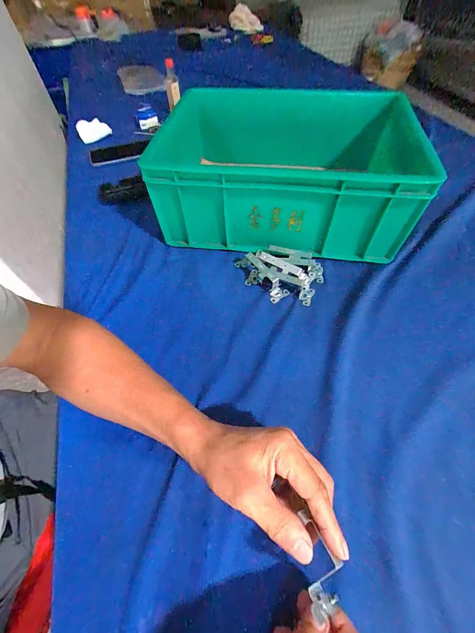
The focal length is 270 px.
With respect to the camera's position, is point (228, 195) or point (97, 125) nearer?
point (228, 195)

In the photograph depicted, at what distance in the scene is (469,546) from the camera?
0.246 meters

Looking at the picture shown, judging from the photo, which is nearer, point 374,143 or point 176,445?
point 176,445

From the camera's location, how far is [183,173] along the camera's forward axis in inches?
14.07

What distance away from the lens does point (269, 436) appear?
228 mm

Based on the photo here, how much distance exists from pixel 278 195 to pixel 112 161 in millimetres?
452

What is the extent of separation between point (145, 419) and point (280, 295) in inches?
10.01

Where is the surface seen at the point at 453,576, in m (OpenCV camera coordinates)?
(0.190, 0.229, 0.237)

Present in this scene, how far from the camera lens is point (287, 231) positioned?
43.8cm

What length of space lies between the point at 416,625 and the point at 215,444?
0.713 feet

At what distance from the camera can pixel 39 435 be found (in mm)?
392

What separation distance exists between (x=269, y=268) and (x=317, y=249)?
0.103 metres

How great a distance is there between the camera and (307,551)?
0.199 m

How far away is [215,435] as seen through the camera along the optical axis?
24.8cm

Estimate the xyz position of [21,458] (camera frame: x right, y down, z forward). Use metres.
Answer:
(-0.299, 0.197, 0.374)

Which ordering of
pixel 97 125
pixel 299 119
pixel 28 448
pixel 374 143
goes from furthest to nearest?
pixel 97 125, pixel 374 143, pixel 299 119, pixel 28 448

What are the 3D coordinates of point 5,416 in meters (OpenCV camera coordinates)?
(-0.322, 0.139, 0.375)

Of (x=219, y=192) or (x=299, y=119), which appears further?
(x=299, y=119)

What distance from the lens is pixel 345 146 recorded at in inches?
22.52

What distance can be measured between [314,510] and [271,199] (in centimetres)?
36.1

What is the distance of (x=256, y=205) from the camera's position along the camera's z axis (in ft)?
1.308

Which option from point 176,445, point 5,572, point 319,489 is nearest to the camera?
point 319,489

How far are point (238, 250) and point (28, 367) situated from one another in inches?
13.17
